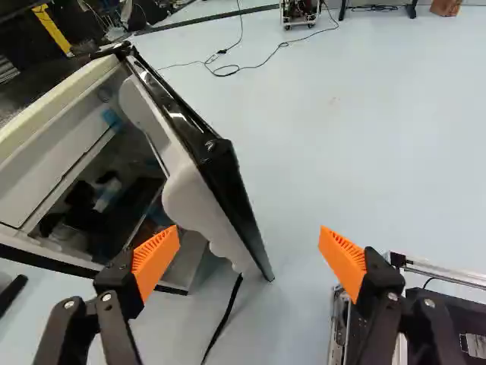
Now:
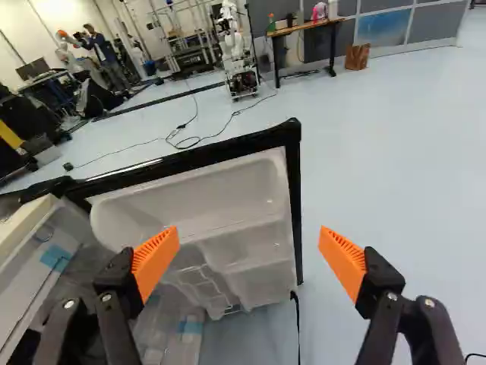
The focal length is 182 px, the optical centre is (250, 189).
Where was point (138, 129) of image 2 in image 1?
[178, 49]
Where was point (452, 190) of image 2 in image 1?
out of view
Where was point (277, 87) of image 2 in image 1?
[340, 19]
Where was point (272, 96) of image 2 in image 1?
[332, 29]
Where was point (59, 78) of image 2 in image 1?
out of view
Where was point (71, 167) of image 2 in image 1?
hidden
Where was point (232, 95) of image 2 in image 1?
[284, 21]
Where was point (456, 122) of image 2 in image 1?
out of view
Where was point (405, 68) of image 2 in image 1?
out of view
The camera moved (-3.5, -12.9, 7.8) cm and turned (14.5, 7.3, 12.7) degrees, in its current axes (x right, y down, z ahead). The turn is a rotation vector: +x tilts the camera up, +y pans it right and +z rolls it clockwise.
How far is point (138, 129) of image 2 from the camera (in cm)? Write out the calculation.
Match in image 1: (178, 49)
Lens distortion: small
Without the rotation = (178, 49) rotated by (-14.5, -7.3, -12.7) degrees = (139, 124)
Disparity in y = 124 − 129 = -5 px, too small to triangulate
Estimated depth ≈ 300.8 cm
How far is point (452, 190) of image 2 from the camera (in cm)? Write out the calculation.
Match in image 1: out of view, so can't triangulate
Estimated depth ≈ 108.0 cm
